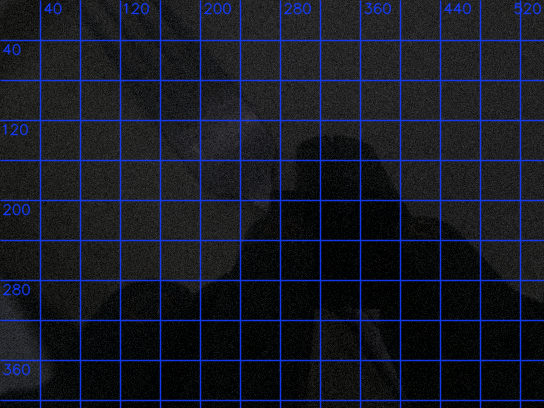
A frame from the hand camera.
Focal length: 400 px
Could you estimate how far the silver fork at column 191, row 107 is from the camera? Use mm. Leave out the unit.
115
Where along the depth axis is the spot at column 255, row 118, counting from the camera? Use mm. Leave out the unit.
113
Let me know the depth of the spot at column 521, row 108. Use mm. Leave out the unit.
109
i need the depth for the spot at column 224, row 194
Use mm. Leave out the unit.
114
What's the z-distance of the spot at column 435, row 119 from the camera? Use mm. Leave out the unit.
110
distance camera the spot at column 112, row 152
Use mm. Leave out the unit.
115
